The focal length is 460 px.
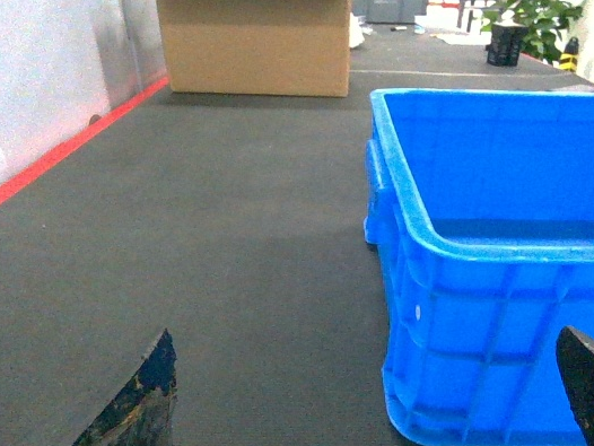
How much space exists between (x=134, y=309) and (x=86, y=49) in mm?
763

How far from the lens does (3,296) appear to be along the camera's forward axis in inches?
19.00

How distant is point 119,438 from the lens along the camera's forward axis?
0.08 metres

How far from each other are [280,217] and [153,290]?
0.20 metres

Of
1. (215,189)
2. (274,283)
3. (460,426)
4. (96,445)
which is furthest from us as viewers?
(215,189)

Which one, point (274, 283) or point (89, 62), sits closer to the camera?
point (274, 283)

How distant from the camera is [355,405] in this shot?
34.5 cm

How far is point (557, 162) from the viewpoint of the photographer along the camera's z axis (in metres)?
0.52

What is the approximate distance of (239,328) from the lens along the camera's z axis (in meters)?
0.43

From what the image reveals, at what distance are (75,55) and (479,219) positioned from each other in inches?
33.48

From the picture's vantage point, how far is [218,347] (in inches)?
15.96

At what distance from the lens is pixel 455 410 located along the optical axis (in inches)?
11.50

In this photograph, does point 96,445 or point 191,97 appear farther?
point 191,97

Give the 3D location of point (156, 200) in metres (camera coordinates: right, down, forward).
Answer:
(-0.202, -0.032, 0.676)

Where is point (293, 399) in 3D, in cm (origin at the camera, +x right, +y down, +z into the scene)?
(-0.3, 13.9, 35.4)

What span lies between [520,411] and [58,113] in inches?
36.61

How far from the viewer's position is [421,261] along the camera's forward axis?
0.825ft

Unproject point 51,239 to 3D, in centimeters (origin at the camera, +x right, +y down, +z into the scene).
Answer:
(-30.3, 2.2, 58.4)

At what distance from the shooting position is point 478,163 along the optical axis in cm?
52.9

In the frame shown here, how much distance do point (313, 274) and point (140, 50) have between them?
1.02 m

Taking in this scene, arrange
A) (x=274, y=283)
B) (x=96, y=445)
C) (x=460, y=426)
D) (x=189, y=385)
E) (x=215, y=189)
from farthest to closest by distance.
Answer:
(x=215, y=189) → (x=274, y=283) → (x=189, y=385) → (x=460, y=426) → (x=96, y=445)

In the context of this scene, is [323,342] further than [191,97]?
No

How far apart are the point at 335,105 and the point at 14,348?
87.0 centimetres
